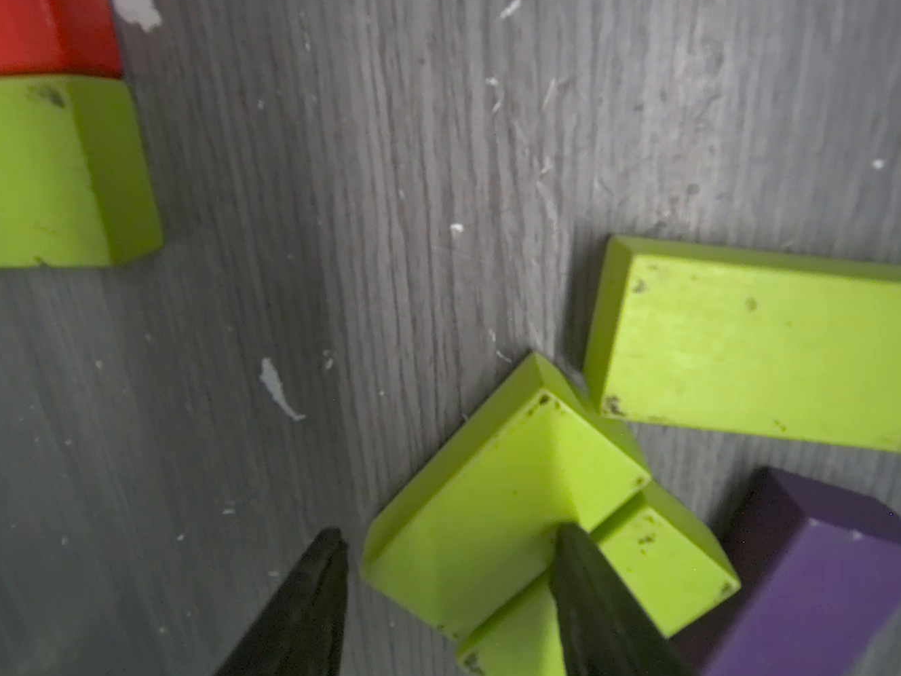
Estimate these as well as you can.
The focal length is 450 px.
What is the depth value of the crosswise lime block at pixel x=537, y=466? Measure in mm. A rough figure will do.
~89 millimetres
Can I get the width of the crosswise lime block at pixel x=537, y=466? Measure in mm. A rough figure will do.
~31 millimetres
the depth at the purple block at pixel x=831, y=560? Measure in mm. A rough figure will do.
~92 millimetres
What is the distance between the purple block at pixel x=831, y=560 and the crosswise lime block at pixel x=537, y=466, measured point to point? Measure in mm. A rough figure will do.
~63 millimetres
